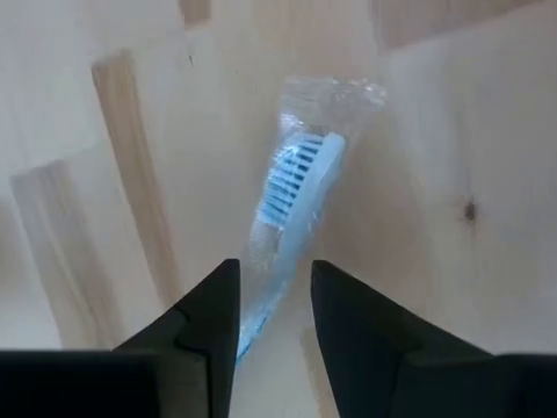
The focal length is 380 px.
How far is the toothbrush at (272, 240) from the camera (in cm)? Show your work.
True size ~ 1.6 cm
Opposite edges: (250, 231), (300, 253)
Apparent size = sqrt((300 - 250)**2 + (253 - 231)**2) = 55 px
Depth = focal length * true size / apparent size = 380 * 1.6 / 55 = 11.1 cm
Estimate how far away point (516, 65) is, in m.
0.096
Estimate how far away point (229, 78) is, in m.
0.112
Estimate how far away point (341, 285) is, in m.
0.085
